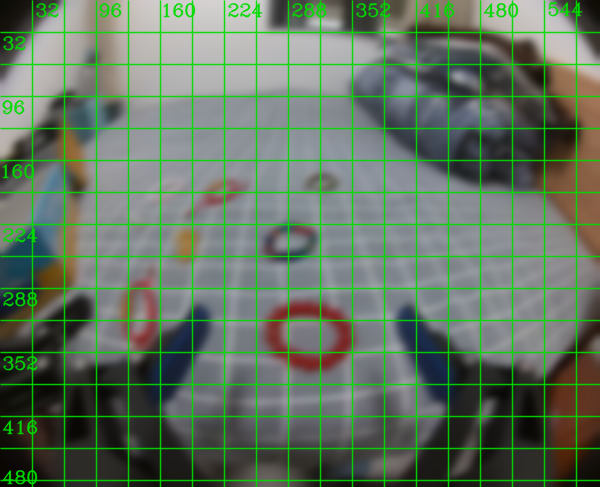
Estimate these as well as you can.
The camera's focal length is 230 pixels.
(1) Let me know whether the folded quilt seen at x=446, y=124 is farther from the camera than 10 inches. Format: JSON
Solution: {"estimate": true}
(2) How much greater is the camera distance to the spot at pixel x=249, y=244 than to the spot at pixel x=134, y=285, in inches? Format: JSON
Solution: {"estimate_in": 2.8}
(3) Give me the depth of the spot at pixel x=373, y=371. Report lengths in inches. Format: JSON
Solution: {"estimate_in": 6.4}
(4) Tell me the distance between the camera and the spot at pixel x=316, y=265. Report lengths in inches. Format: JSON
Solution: {"estimate_in": 10.0}
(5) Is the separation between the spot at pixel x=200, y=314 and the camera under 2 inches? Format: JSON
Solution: {"estimate": false}
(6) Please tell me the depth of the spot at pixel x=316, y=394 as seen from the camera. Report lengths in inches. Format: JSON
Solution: {"estimate_in": 5.9}
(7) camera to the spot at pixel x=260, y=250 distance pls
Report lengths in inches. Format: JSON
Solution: {"estimate_in": 10.5}
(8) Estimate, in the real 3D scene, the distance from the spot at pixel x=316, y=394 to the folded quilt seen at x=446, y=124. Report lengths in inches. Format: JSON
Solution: {"estimate_in": 23.6}
